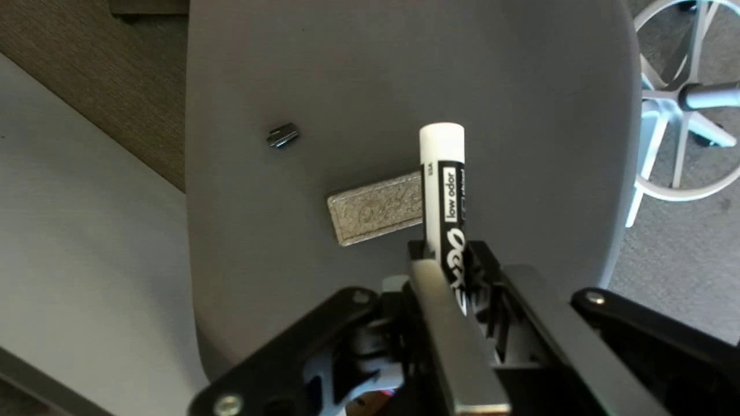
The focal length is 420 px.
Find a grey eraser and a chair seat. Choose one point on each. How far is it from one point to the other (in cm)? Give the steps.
Grey eraser: pixel (375, 210), depth ~ 40.0 cm
Chair seat: pixel (277, 289), depth ~ 43.3 cm
Difference across the image ~ 12.8 cm
Depth difference = 43.3 - 40.0 = 3.3 cm
Straight-line distance = sqrt(difference across the image**2 + depth difference**2) = sqrt(12.8**2 + 3.3**2) = 13.2 cm
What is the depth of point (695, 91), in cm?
99.3
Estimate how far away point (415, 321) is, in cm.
11.1
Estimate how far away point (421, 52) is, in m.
0.409
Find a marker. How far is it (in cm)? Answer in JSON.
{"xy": [443, 191], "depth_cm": 15.7}
